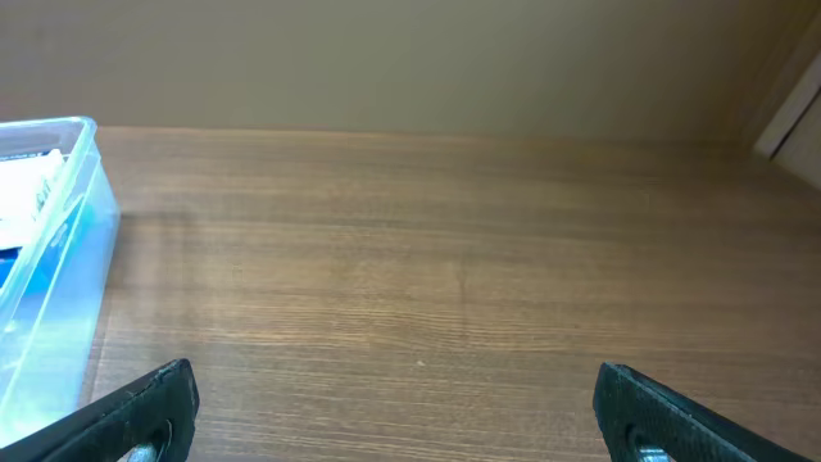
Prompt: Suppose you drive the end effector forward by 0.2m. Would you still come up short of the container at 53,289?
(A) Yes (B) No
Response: B

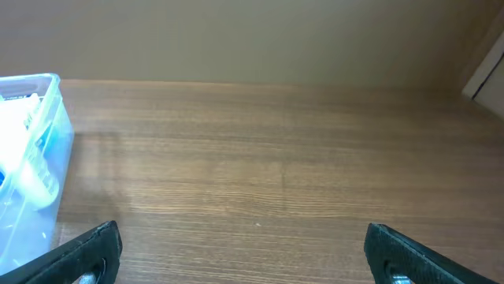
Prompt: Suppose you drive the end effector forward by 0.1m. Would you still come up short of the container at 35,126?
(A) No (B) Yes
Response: B

